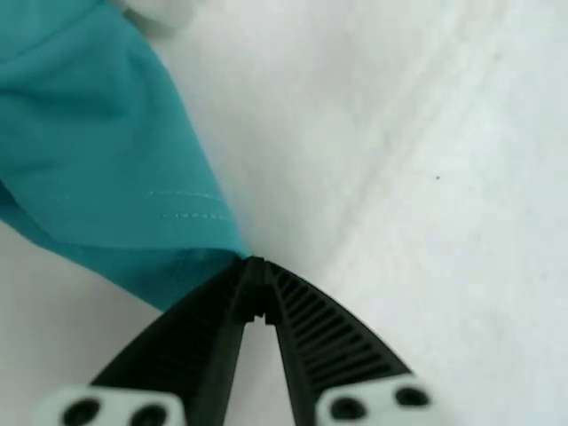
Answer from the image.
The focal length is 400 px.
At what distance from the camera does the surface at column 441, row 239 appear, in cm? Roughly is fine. About 12 cm.
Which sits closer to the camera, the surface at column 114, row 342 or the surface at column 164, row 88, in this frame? The surface at column 164, row 88.
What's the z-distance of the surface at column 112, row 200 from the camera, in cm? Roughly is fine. About 11 cm.
